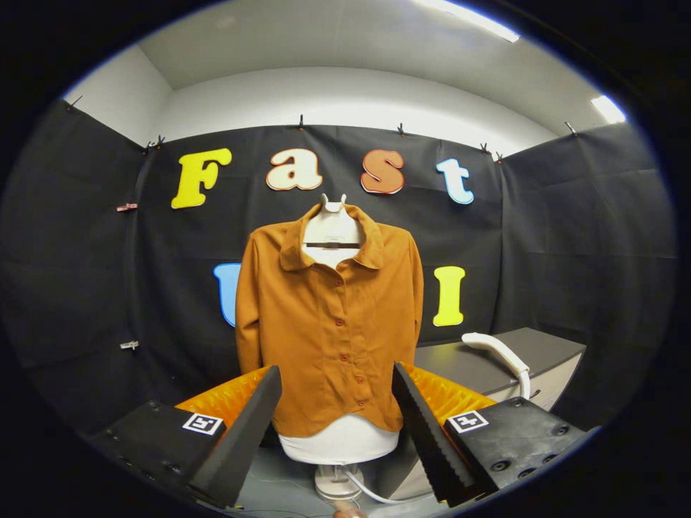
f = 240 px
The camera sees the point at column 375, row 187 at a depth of 993 mm.
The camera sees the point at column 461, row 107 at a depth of 1197 mm.
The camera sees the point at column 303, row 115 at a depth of 1000 mm.
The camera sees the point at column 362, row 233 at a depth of 551 mm.
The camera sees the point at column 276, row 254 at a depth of 516 mm.
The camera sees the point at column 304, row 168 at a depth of 943 mm.
